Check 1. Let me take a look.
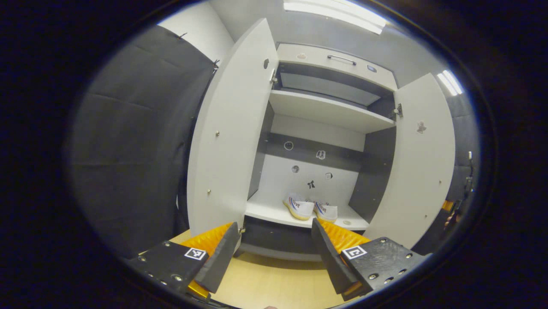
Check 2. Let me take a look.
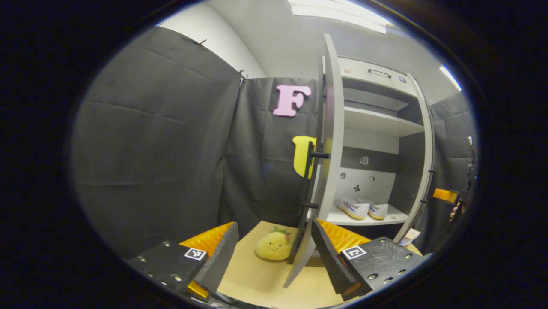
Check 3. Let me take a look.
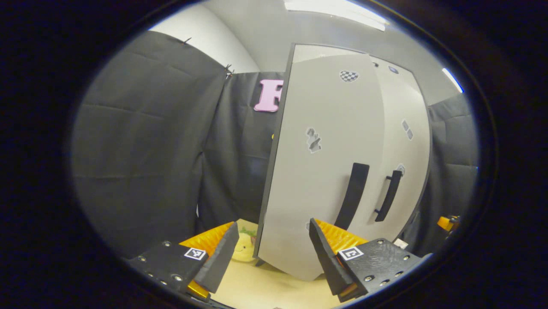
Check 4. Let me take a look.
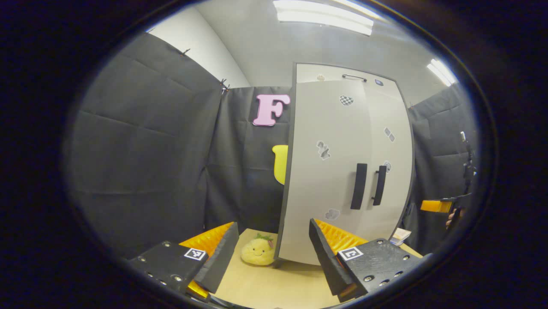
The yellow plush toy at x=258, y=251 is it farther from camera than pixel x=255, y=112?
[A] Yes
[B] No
B
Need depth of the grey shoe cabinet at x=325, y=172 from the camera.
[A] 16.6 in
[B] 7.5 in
A
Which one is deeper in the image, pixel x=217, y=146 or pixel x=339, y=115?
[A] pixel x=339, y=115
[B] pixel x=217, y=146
B
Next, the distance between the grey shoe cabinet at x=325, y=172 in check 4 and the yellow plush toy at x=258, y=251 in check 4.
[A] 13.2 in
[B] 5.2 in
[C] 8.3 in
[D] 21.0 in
D
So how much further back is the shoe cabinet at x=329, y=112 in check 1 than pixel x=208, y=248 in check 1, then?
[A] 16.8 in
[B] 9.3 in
A
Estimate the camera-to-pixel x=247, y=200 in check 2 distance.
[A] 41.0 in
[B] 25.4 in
A
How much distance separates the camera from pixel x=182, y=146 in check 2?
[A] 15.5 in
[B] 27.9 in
B
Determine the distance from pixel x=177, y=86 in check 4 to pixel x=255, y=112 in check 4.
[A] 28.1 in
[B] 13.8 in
A
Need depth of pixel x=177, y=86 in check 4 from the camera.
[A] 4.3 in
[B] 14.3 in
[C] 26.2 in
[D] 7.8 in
C
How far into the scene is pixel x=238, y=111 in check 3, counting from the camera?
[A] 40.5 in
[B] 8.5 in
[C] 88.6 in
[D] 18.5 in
A
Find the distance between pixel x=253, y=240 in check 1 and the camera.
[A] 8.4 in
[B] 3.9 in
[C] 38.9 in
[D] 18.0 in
D
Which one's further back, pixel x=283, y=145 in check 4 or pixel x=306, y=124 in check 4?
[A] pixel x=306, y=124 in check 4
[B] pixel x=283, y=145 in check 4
B
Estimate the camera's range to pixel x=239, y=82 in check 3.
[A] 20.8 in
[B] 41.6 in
B
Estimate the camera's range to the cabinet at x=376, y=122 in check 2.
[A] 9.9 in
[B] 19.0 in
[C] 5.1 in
B
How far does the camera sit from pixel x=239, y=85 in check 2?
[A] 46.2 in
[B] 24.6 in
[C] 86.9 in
A
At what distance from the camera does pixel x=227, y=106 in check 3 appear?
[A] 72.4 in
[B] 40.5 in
B
